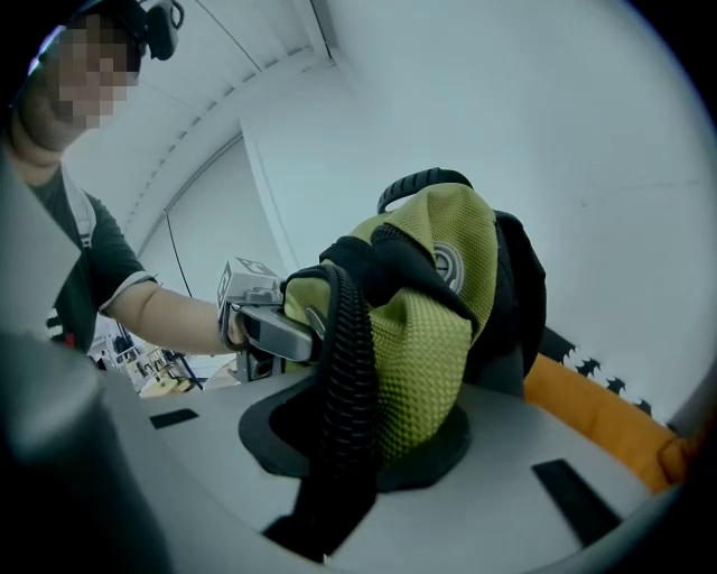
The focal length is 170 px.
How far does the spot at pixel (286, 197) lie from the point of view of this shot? 1.038 meters
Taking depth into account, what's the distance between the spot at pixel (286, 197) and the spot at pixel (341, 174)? 0.407 meters
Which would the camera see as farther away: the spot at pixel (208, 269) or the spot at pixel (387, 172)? the spot at pixel (208, 269)
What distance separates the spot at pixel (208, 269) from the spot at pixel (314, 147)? 1.570 meters
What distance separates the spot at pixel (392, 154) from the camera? 0.872 meters
